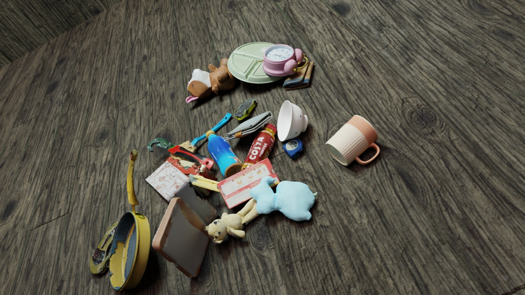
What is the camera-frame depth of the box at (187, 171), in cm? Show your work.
Edges: (170, 156), (209, 194)
Actual size across the line of sight ≈ 16.3 cm
Apparent size = √((209 - 170)² + (194 - 156)²) = 54 px
Focal length ≈ 380 px
Depth = focal length × actual size / apparent size = 380 × 16.3 / 54 = 114.7 cm
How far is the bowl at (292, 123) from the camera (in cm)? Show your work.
Edges: (288, 100), (288, 140)
Actual size across the line of sight ≈ 11.5 cm
Apparent size = 140 - 100 = 40 px
Depth = focal length × actual size / apparent size = 380 × 11.5 / 40 = 109.2 cm
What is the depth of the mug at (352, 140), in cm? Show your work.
Edges: (372, 125), (337, 161)
Actual size across the line of sight ≈ 12.7 cm
Apparent size = √((372 - 337)² + (161 - 125)²) = 50 px
Depth = focal length × actual size / apparent size = 380 × 12.7 / 50 = 96.5 cm
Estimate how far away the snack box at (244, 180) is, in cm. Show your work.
Edges: (222, 196), (274, 169)
Actual size across the line of sight ≈ 15.5 cm
Apparent size = √((274 - 222)² + (196 - 169)²) = 59 px
Depth = focal length × actual size / apparent size = 380 × 15.5 / 59 = 99.8 cm
